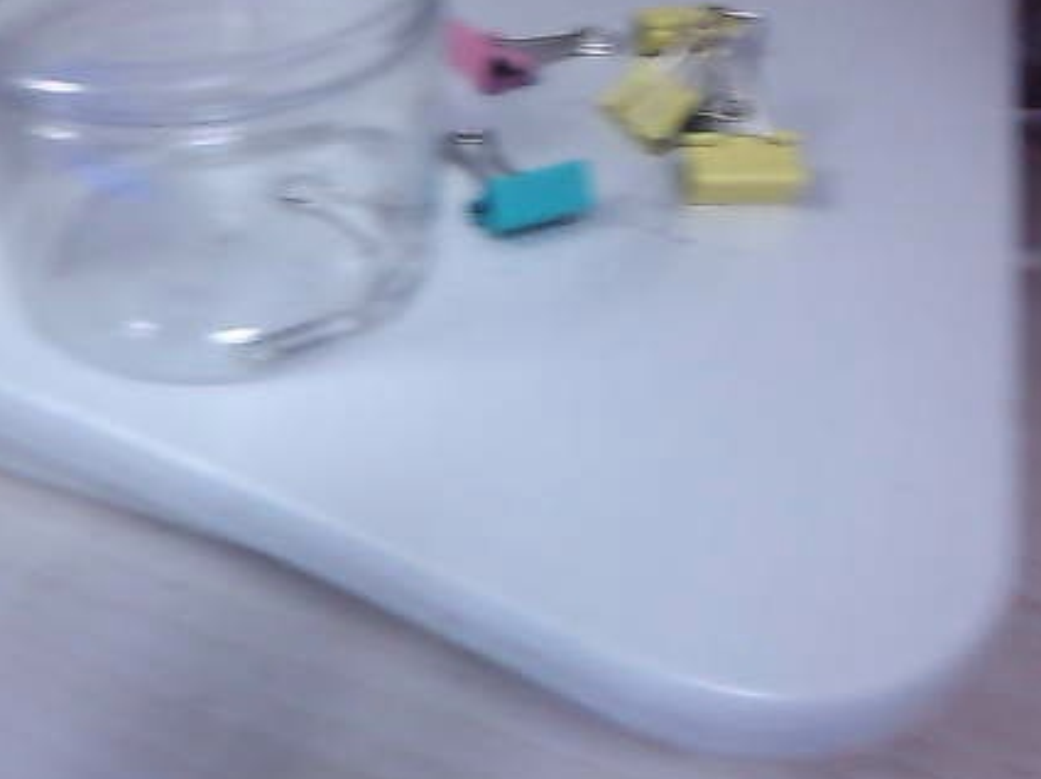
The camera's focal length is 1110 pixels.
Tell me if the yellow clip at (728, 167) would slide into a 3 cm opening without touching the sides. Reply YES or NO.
YES.

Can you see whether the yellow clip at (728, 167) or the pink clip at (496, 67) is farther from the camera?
It's the pink clip.

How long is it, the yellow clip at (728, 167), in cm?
Roughly 2.8 cm at its longest.

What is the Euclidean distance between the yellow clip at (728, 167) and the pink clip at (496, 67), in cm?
approx 7.9 cm

